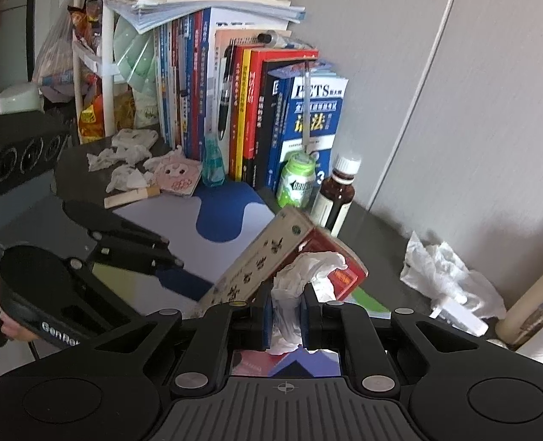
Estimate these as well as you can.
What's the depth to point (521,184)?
about 0.306 m
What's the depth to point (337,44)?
about 0.423 m
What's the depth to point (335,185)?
about 0.372 m
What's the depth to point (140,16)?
about 0.281 m
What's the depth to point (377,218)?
about 0.492 m
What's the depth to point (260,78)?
about 0.384 m
